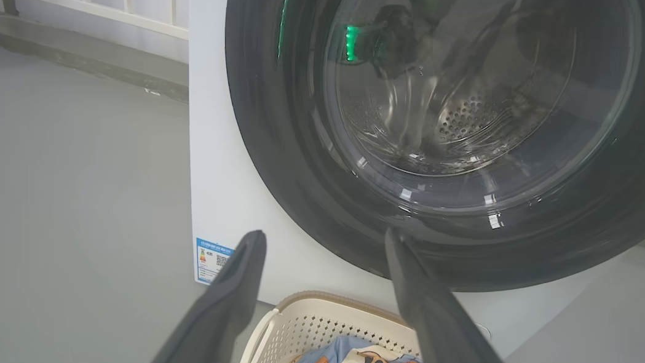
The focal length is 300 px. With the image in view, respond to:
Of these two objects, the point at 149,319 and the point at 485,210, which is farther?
the point at 149,319

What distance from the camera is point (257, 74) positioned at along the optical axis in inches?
11.96

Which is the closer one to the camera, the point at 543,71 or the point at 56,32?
the point at 543,71

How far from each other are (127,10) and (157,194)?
0.768 m

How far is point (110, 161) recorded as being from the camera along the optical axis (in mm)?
797

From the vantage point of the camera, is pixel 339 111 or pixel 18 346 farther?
pixel 18 346

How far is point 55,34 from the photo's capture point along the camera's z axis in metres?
1.173

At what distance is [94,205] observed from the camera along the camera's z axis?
66.9 centimetres

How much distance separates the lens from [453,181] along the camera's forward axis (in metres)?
0.382

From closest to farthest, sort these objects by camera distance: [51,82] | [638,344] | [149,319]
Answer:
[149,319], [638,344], [51,82]

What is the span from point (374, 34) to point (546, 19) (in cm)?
15.8

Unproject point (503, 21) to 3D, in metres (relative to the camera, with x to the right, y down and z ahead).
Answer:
(0.172, -0.152, 0.278)

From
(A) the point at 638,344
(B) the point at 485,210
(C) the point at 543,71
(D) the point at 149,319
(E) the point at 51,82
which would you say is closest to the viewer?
(C) the point at 543,71

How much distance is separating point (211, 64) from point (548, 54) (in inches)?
13.41

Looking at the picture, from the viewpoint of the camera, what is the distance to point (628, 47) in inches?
9.23

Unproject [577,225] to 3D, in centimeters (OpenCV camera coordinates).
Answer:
(27.1, 4.7, 30.8)

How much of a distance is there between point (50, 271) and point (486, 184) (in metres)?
0.708

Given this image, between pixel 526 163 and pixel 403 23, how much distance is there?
0.208 meters

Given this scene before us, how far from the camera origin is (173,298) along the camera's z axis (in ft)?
1.760

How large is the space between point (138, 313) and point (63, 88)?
95.9cm

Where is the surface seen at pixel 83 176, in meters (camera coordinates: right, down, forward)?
(-0.569, -0.011, 0.729)

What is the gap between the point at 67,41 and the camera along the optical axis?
3.793ft

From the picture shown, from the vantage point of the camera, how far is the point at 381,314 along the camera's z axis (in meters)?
0.444
